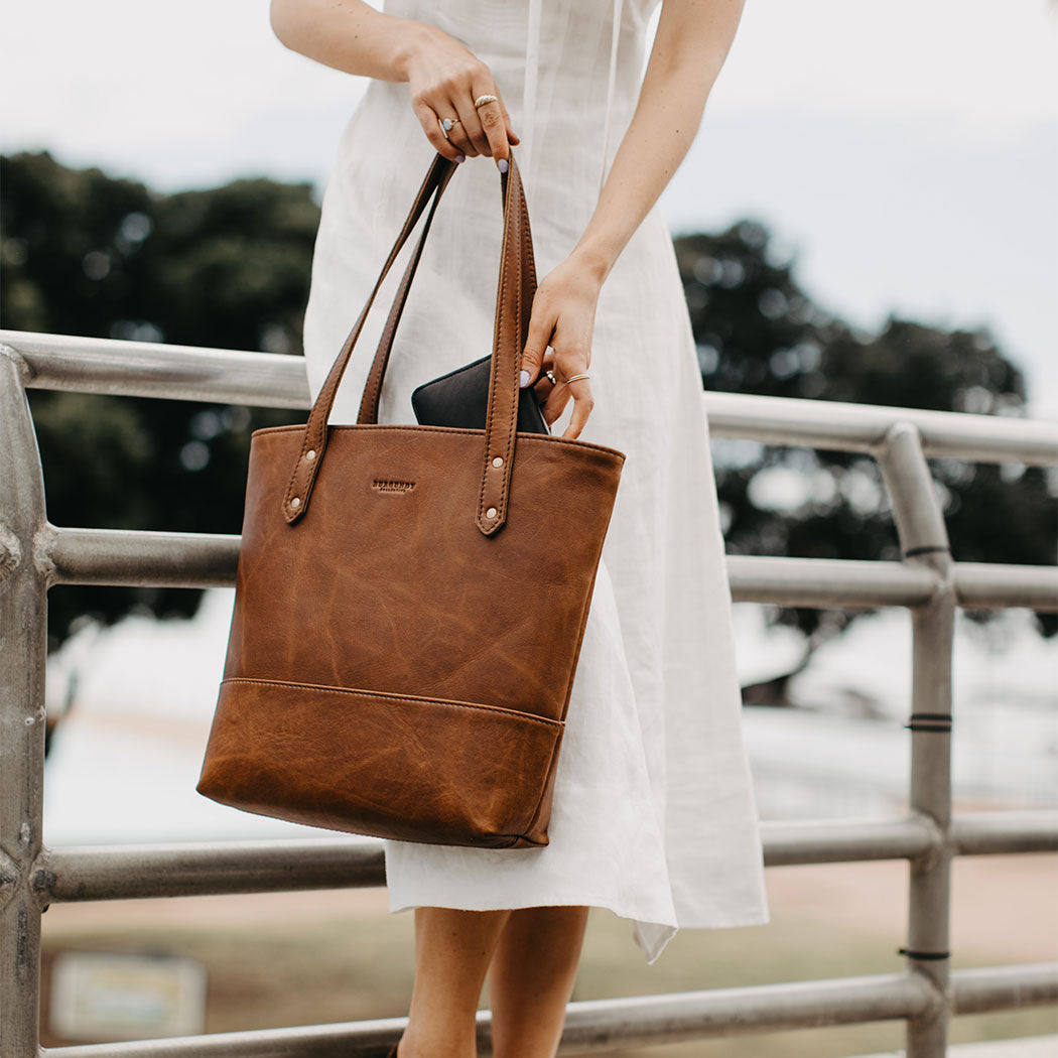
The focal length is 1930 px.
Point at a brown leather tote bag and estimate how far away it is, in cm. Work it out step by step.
Position in the image: (414, 601)
Endpoints: (361, 828), (514, 162)
Size in the image = √((514 − 361)² + (828 − 162)²) = 683 px
Real size ≈ 60.6 cm
Distance = focal length × real size / size in the image = 1930 × 60.6 / 683 = 171.2 cm
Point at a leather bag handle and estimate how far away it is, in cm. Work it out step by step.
Position in the image: (502, 352)
Endpoints: (292, 523), (511, 148)
Size in the image = √((511 − 292)² + (523 − 148)²) = 434 px
Real size ≈ 39.6 cm
Distance = focal length × real size / size in the image = 1930 × 39.6 / 434 = 176.1 cm
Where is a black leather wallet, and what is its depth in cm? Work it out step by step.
Position in the image: (471, 401)
Endpoints: (411, 394), (543, 413)
Size in the image = √((543 − 411)² + (413 − 394)²) = 133 px
Real size ≈ 12.0 cm
Distance = focal length × real size / size in the image = 1930 × 12.0 / 133 = 174.1 cm
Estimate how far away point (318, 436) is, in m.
1.78
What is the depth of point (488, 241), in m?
1.96
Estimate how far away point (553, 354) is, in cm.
178.0
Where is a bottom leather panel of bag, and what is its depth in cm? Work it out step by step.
Position in the image: (383, 763)
Endpoints: (209, 741), (551, 785)
Size in the image = √((551 − 209)² + (785 − 741)²) = 345 px
Real size ≈ 30.3 cm
Distance = focal length × real size / size in the image = 1930 × 30.3 / 345 = 169.5 cm
